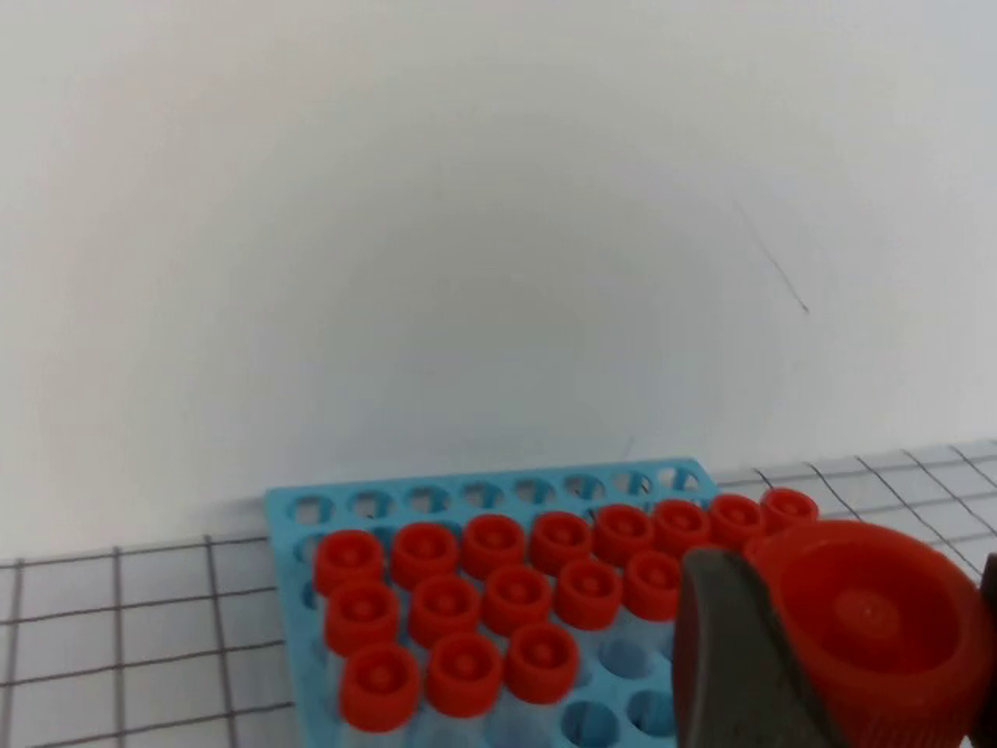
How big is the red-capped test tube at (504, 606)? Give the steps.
Actual size ≈ 3.2 cm
Opposite edges: (483, 624), (544, 576)
Size in pixels = √((544 - 483)² + (624 - 576)²) = 78 px
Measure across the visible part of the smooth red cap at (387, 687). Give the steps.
Actual size ≈ 2.8 cm
Opposite edges: (340, 687), (418, 687)
Size in pixels = 418 - 340 = 78 px
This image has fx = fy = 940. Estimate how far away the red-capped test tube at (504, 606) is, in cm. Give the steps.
Distance from the camera = focal length · actual size / size in pixels = 940 · 3.2 / 78 = 38.6 cm
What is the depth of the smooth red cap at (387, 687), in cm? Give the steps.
Distance from the camera = focal length · actual size / size in pixels = 940 · 2.8 / 78 = 33.7 cm
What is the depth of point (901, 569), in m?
0.119
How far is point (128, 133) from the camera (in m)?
0.436
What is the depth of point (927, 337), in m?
0.695
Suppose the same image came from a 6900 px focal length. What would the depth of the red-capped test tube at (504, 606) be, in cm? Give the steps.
Distance from the camera = focal length · actual size / size in pixels = 6900 · 3.2 / 78 = 283.1 cm
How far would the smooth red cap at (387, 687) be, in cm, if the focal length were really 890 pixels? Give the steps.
Distance from the camera = focal length · actual size / size in pixels = 890 · 2.8 / 78 = 31.9 cm
